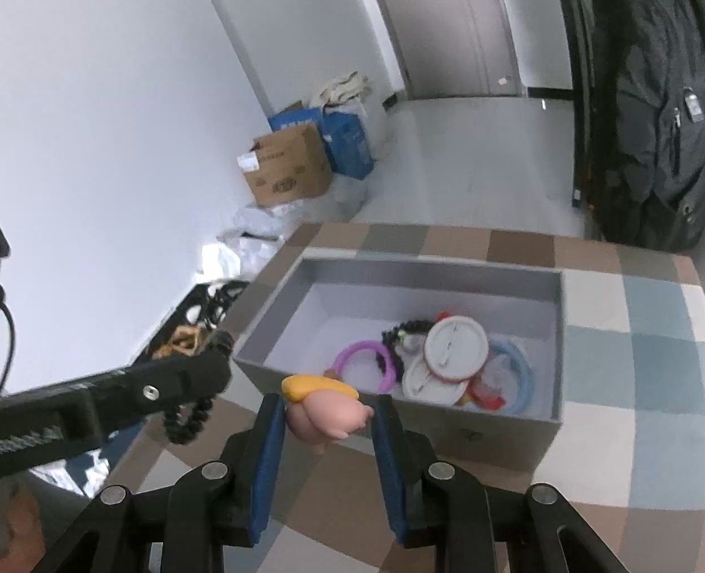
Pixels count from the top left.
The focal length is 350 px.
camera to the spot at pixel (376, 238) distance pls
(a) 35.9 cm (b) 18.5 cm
a
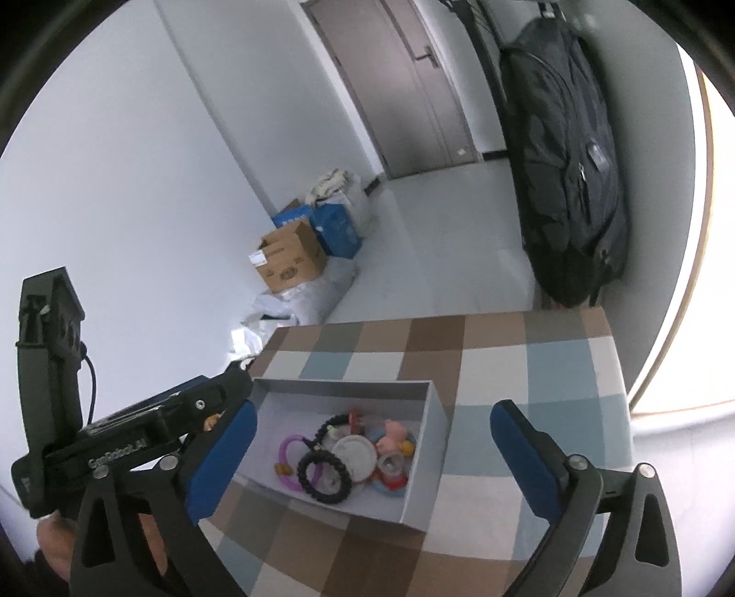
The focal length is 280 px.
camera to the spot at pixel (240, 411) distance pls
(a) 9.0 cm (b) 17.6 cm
a
